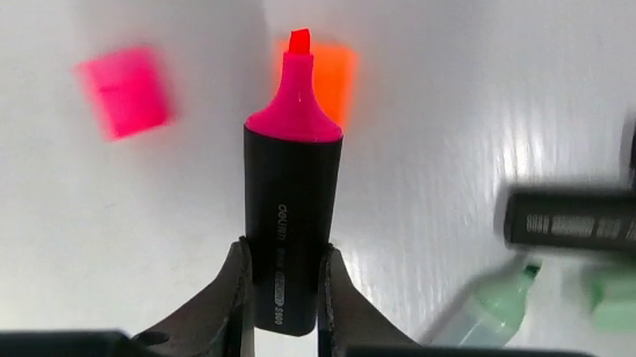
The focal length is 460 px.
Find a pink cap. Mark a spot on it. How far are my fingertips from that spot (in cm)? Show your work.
Where the fingertips would meet: pixel (294, 257), depth ≈ 14.9 cm
Pink cap: pixel (122, 79), depth ≈ 17.4 cm
Forward = object depth - fingertip depth = 17.4 - 14.9 = 2.5 cm
Right of the fingertips ≈ -6.7 cm
Down from the fingertips ≈ -6.6 cm
Distance = √(forward² + right² + down²) = √(2.5² + (-6.7)² + (-6.6)²) = 9.7 cm
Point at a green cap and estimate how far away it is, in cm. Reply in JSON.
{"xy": [633, 299], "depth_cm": 17.2}
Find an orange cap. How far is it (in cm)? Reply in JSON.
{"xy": [335, 60], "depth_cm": 16.3}
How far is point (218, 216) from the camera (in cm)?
19.4
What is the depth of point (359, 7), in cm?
16.6
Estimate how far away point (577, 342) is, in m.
0.195
